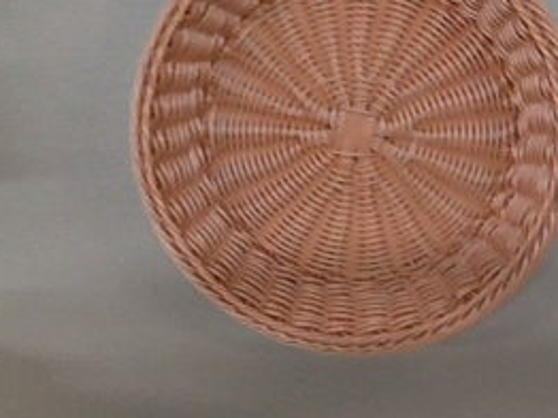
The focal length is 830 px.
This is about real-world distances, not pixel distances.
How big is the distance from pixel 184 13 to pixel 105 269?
20.7 cm

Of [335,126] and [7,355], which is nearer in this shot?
[335,126]

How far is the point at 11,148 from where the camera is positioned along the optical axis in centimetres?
63.4

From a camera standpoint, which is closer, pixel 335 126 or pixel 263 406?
pixel 335 126

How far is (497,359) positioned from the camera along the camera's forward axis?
23.62 inches

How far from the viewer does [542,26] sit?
0.502m

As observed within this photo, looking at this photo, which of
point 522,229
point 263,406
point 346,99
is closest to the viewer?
point 522,229

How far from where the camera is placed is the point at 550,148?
0.524 metres

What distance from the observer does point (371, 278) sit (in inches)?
23.08

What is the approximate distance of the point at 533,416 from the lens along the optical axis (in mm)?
603

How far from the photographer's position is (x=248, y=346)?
2.064ft

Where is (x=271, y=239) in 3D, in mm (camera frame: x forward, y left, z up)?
(597, 4, -22)

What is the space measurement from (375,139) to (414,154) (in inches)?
1.13

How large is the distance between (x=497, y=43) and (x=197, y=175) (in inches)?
8.91

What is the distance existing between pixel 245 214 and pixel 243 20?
0.445 feet

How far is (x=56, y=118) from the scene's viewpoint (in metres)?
0.624

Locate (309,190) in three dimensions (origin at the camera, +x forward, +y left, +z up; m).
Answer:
(0.588, -0.023, 0.013)

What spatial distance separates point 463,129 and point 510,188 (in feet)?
0.173

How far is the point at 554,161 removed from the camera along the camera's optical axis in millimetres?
520

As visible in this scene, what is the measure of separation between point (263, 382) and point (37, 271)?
18.8cm

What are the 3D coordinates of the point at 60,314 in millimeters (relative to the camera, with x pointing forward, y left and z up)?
(649, 162, -79)

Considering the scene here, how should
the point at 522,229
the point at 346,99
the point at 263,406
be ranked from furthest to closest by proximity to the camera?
1. the point at 263,406
2. the point at 346,99
3. the point at 522,229
